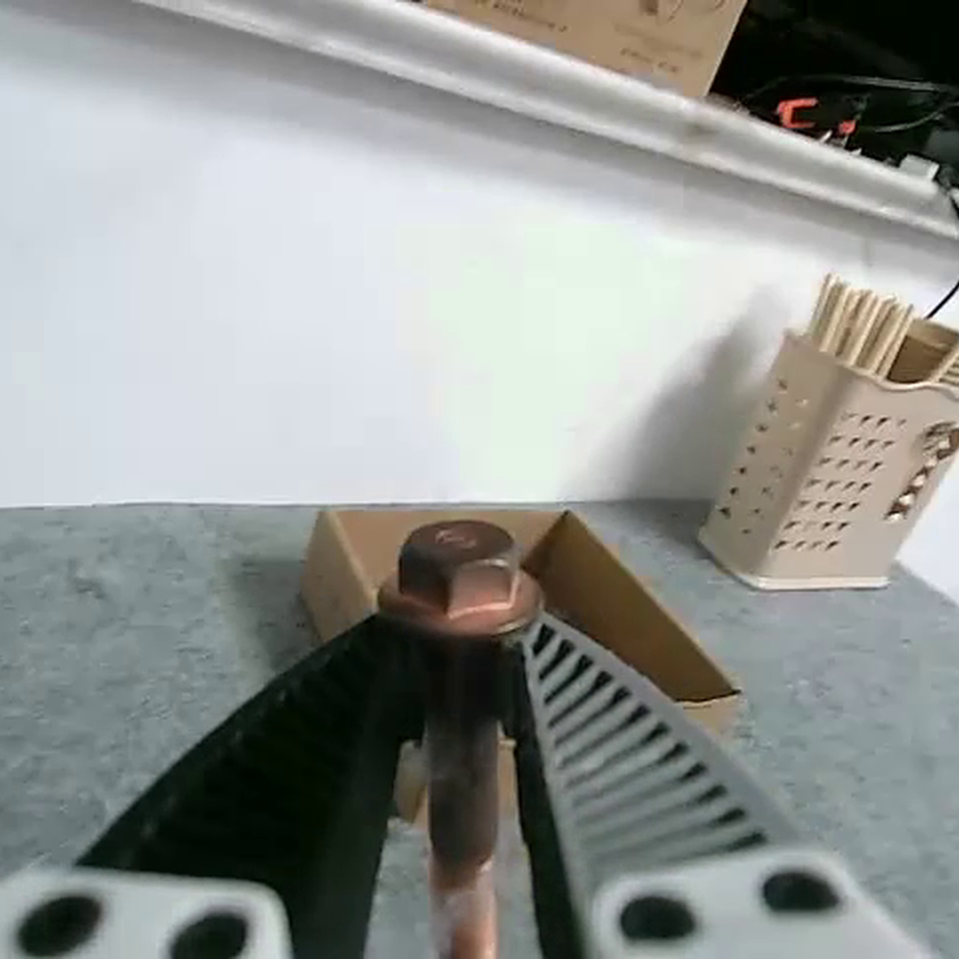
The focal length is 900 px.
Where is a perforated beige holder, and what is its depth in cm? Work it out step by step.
Position in the image: (852, 470)
Edge pixels: (792, 588), (882, 380)
Apparent size = sqrt((882 - 792)**2 + (588 - 380)**2) = 227 px
Actual size ~ 16.4 cm
Distance = focal length * actual size / apparent size = 900 * 16.4 / 227 = 65.0 cm
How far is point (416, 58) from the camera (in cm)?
43.3
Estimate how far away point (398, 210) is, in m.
0.494
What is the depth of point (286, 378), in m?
0.511
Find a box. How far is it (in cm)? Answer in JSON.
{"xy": [622, 598], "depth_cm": 50.3}
